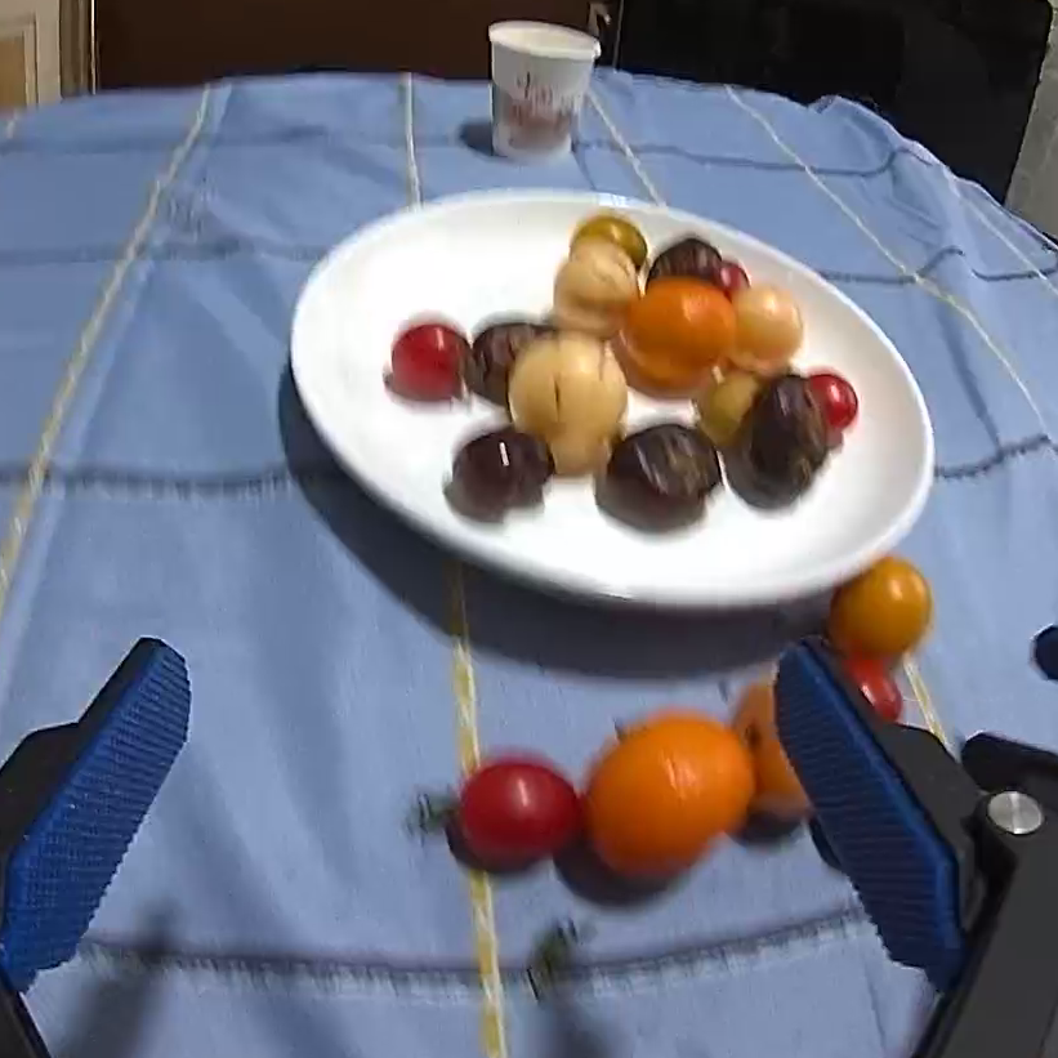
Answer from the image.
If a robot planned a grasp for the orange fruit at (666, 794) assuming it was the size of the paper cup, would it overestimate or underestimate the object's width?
overestimate
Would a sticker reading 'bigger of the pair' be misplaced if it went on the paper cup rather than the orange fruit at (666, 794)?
no
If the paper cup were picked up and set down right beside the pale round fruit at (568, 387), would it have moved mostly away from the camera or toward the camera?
toward the camera
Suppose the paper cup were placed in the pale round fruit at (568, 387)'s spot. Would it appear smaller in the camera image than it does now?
no
